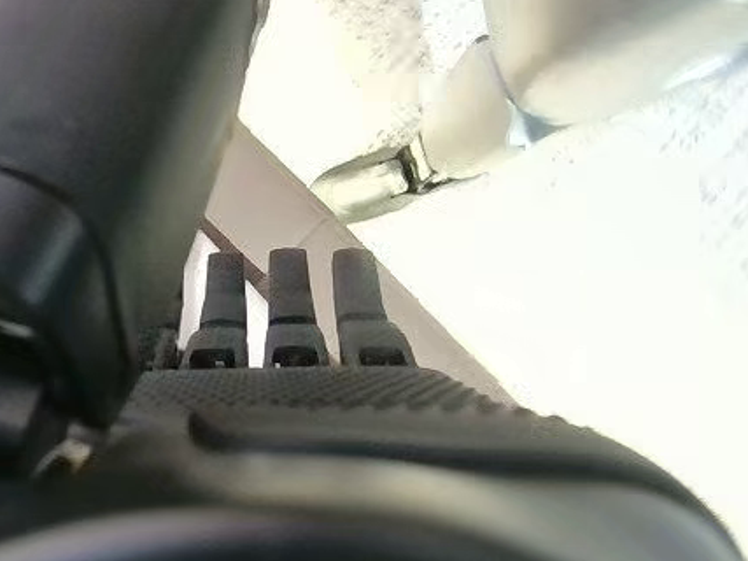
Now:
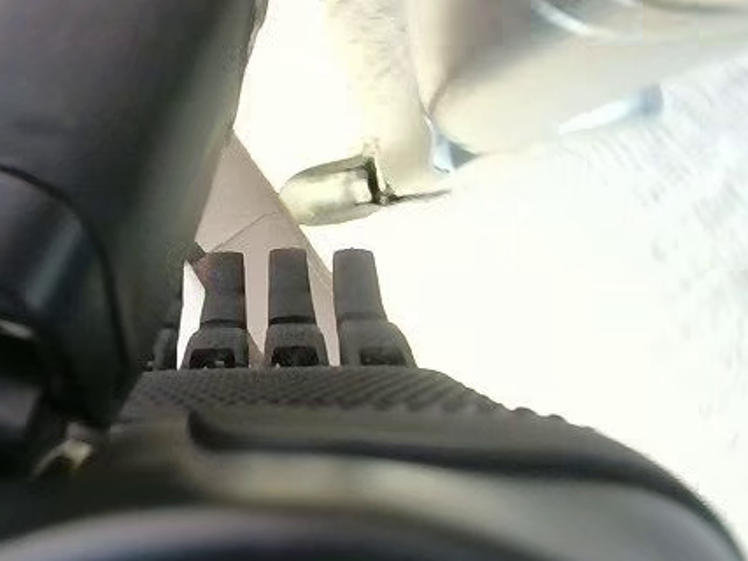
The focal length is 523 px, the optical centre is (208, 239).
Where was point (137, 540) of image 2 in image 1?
on the gripper
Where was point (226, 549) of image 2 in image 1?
on the gripper
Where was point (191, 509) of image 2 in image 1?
on the gripper
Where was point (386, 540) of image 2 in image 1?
on the gripper
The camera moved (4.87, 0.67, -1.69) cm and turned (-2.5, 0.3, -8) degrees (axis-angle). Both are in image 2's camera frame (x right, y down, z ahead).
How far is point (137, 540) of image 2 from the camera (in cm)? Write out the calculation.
In image 1: it moves with the camera, so can't triangulate
Depth ≈ 4.7 cm
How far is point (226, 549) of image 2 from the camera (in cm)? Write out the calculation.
In image 1: it moves with the camera, so can't triangulate
Depth ≈ 4.8 cm
